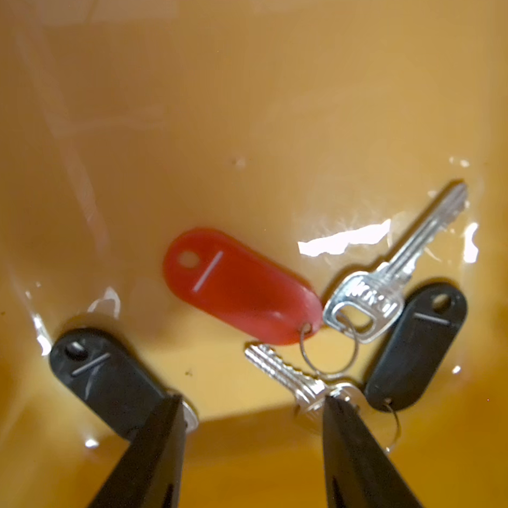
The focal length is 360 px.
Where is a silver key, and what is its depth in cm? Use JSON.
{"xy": [369, 291], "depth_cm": 10.8}
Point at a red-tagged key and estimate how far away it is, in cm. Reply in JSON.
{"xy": [218, 276], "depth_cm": 10.1}
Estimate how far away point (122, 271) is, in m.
0.10
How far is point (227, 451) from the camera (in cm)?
13.1
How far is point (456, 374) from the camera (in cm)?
12.3
